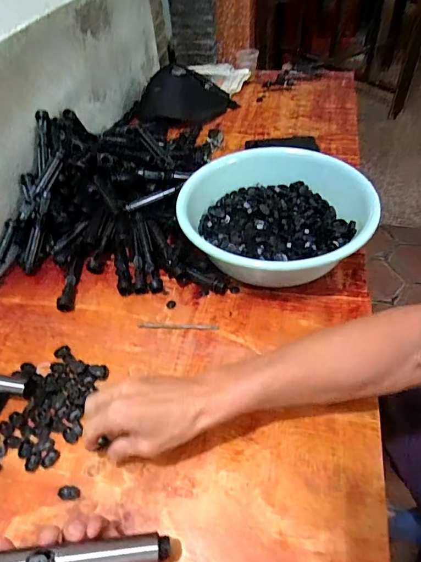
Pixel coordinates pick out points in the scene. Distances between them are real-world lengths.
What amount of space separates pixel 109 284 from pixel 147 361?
0.162m

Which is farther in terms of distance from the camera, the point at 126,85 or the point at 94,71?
the point at 126,85

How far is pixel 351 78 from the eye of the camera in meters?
1.102

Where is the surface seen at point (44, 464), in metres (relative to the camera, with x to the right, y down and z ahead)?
(-0.188, 0.207, 0.433)

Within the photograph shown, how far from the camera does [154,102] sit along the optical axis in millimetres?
1043

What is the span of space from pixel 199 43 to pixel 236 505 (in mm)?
2006

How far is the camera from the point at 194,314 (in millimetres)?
568

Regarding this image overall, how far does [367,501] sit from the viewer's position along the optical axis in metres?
0.387

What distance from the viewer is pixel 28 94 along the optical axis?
672 mm

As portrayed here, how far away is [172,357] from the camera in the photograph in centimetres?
51.9

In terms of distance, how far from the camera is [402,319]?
0.380m

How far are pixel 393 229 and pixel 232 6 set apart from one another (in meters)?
1.223

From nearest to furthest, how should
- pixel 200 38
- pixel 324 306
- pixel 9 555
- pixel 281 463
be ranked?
1. pixel 9 555
2. pixel 281 463
3. pixel 324 306
4. pixel 200 38

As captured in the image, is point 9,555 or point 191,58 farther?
point 191,58

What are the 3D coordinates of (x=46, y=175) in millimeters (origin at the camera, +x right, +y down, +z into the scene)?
(-286, -184, 668)

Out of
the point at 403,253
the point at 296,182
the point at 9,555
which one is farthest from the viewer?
the point at 403,253

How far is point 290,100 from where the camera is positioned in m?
1.017

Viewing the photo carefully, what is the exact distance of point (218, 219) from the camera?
2.110ft

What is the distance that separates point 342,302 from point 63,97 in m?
0.676

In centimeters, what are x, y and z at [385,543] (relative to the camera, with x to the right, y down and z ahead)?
(16.7, 25.0, 36.6)

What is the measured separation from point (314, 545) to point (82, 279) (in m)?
0.482

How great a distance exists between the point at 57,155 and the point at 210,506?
59.2cm

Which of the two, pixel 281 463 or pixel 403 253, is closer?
pixel 281 463
